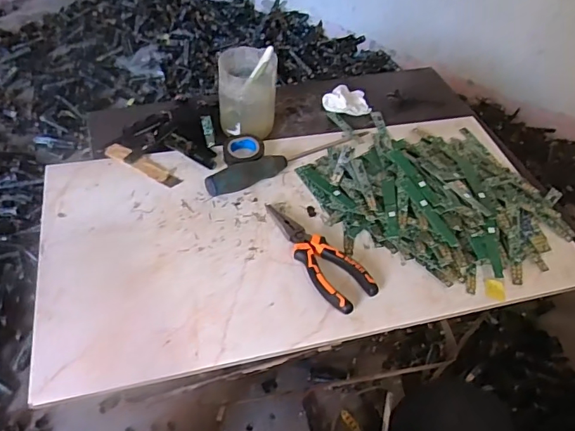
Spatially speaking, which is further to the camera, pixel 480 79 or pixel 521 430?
pixel 480 79

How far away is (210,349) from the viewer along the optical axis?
443 mm

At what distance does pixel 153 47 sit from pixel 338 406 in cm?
109.7

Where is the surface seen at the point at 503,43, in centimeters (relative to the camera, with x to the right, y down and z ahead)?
(52.4, -41.7, 116.3)

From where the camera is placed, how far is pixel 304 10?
4.691 feet

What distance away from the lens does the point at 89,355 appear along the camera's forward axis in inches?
16.99

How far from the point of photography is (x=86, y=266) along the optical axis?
0.486 metres

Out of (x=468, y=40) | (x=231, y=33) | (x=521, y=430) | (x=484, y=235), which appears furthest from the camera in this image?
(x=231, y=33)

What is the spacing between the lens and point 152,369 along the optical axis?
428mm

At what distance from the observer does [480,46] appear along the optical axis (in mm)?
1207

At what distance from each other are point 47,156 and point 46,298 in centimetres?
78.8

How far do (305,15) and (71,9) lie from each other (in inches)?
28.09

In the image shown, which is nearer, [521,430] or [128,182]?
[128,182]

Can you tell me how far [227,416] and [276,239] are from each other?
44.5 cm

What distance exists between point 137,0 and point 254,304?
1363 millimetres

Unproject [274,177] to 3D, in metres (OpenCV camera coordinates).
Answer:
(-0.016, -0.047, 0.591)

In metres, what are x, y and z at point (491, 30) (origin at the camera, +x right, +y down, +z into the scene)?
(0.496, -0.452, 1.171)

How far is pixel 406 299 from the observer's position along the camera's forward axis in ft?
1.654

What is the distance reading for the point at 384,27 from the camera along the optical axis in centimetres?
133.4

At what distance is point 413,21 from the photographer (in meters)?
1.282

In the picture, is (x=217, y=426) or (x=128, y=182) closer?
(x=128, y=182)

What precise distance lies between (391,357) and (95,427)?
0.535 metres

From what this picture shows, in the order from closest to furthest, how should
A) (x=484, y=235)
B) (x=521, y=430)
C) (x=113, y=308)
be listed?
(x=113, y=308) < (x=484, y=235) < (x=521, y=430)
